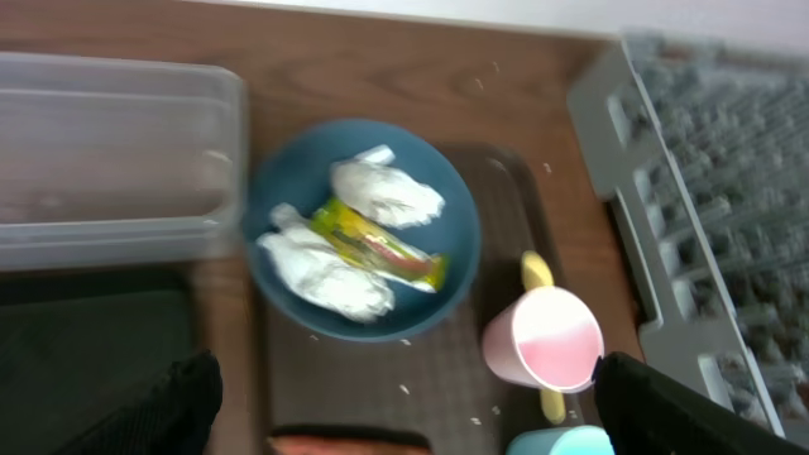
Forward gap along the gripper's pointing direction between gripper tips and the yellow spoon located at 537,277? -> The yellow spoon located at 537,277 is 0.279m ahead.
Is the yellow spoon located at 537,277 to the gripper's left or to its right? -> Right, that's it.
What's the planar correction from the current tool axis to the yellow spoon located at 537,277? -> Go 0.131m to the right and 0.154m down.
